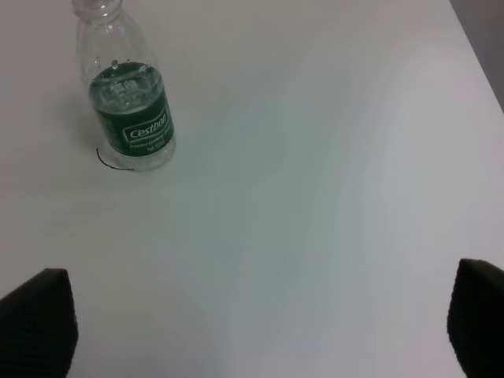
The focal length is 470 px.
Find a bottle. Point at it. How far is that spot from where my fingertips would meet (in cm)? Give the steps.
Where the fingertips would meet: pixel (268, 313), depth ≈ 12.0 cm
Bottle: pixel (121, 79), depth ≈ 35.6 cm
Forward = object depth − fingertip depth = 35.6 − 12.0 = 23.6 cm
Right of the fingertips ≈ -10.0 cm
Down from the fingertips ≈ -11.5 cm
Straight-line distance = √(forward² + right² + down²) = √(23.6² + (-10.0)² + (-11.5)²) = 28.1 cm
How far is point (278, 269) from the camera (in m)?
0.378
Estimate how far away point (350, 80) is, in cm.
51.4
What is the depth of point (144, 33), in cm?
56.7
